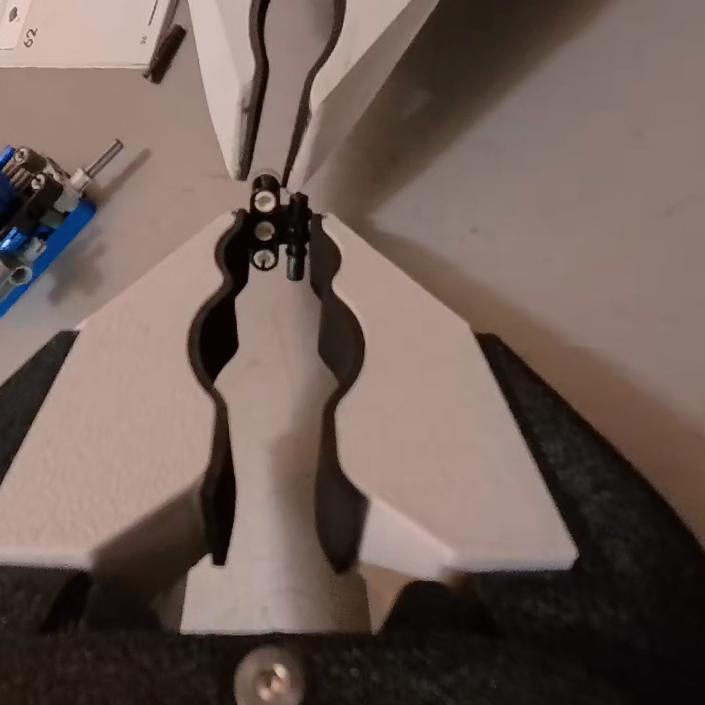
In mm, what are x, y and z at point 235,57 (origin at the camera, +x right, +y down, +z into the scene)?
(-26, -64, 117)

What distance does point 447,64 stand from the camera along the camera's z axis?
0.168 m

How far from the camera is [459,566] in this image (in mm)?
69

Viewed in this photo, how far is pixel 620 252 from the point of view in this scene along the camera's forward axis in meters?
0.145

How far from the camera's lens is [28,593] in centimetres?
6.0

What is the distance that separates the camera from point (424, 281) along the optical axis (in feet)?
0.515

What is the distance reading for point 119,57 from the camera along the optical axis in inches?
8.14

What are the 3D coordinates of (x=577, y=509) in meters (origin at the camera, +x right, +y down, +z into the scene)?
(0.025, 0.017, 0.076)

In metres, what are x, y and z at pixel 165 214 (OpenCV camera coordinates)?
(-0.063, -0.048, 0.186)

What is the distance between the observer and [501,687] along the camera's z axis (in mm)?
56

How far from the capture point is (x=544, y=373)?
0.145 meters

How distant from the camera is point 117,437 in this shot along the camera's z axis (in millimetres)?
76
